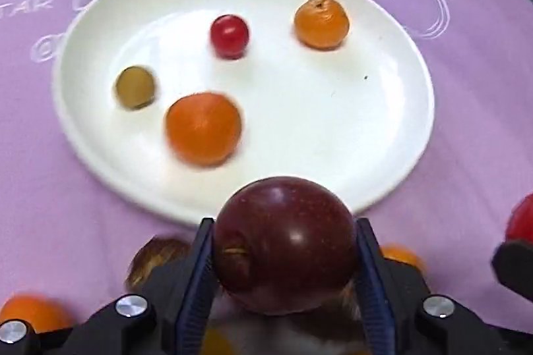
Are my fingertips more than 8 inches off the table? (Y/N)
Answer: N.
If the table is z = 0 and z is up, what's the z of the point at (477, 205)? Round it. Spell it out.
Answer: Zero inches.
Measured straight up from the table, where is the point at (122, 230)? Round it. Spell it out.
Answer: Zero inches.
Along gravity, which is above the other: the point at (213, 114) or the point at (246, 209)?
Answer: The point at (246, 209).
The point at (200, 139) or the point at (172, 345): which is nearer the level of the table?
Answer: The point at (200, 139).
